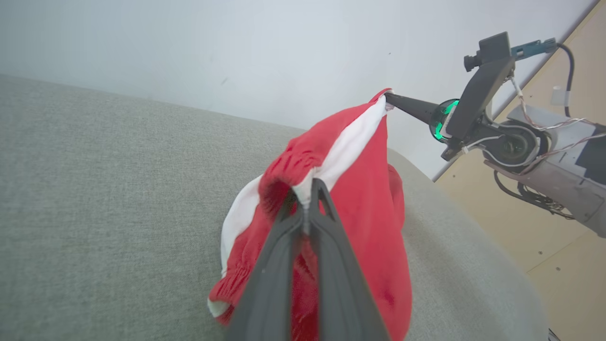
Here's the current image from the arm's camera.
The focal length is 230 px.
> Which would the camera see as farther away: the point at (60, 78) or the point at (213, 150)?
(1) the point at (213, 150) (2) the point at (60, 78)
(2) the point at (60, 78)
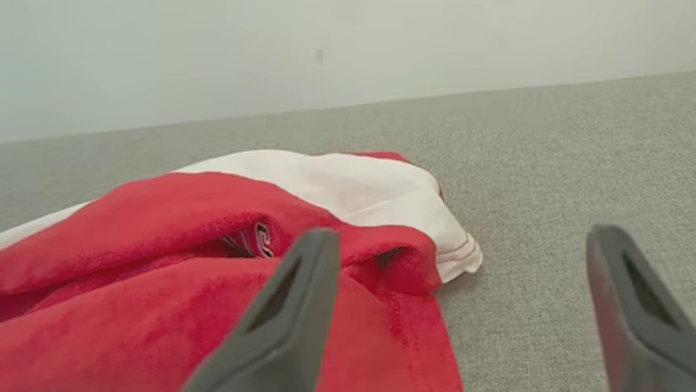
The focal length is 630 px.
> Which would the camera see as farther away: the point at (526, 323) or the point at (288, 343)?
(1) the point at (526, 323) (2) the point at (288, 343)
(1) the point at (526, 323)
